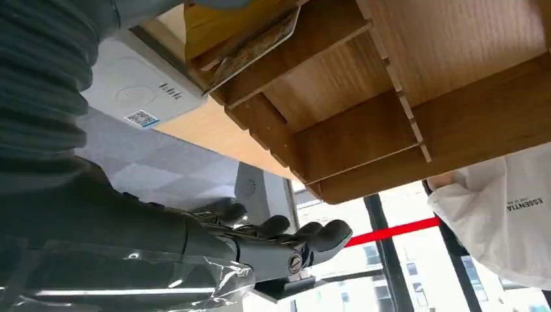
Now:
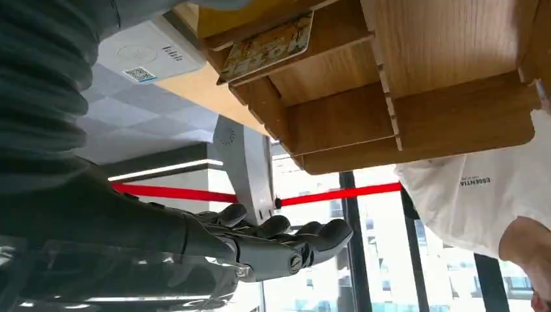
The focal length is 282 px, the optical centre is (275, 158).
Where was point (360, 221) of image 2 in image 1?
[401, 267]
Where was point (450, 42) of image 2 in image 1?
[461, 31]
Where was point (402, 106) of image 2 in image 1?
[421, 114]
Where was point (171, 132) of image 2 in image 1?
[196, 191]
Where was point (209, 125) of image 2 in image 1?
[230, 179]
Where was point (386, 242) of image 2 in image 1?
[435, 288]
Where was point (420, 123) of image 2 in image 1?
[445, 128]
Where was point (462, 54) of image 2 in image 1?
[478, 44]
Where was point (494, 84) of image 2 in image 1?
[525, 72]
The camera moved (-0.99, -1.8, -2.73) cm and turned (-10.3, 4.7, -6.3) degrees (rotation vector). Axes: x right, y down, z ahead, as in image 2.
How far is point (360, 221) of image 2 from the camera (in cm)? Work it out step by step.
In image 1: (401, 267)
Lens distortion: small
With the camera's turn undone = (401, 267) rotated by (10.3, -4.7, 6.3) degrees = (360, 220)
Shift in y = 220 - 221 = -1 px, too small to triangulate
Estimated depth ~ 335.2 cm
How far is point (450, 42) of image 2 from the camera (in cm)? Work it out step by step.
In image 1: (461, 31)
Lens distortion: small
With the camera's turn undone = (461, 31) rotated by (10.3, -4.7, 6.3) degrees = (461, -5)
Shift in y = -5 - 42 = -47 px
Pixels from centre = -5 - 158 = -163 px
Depth = (focal length * move down - pixels from centre * move ahead) / shift = (282 * (-1.8) - (-163) * (-2.73)) / (-47) = (-507.6 - 444.99) / (-47) = -952.59 / (-47) = 20.3 cm
